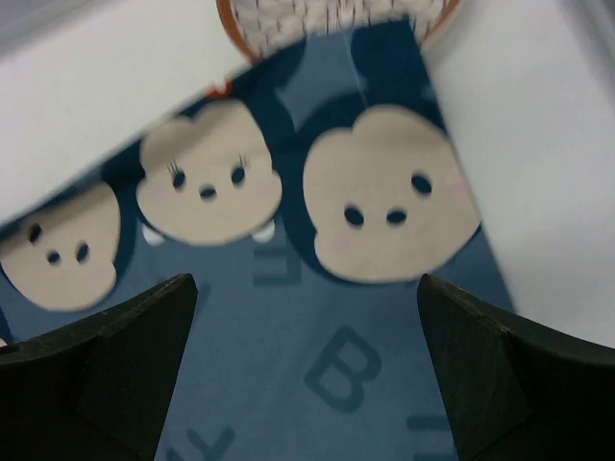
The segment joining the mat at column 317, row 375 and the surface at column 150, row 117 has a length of 27.2 cm.
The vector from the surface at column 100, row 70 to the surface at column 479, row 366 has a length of 41.7 cm.
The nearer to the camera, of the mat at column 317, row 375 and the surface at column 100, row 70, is the mat at column 317, row 375.
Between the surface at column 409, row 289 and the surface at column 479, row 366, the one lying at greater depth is the surface at column 409, row 289.
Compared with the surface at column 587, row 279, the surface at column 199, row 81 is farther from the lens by 8.7 cm.
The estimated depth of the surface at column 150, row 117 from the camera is 35.1 cm.
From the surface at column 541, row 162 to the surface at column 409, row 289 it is 13.3 cm.
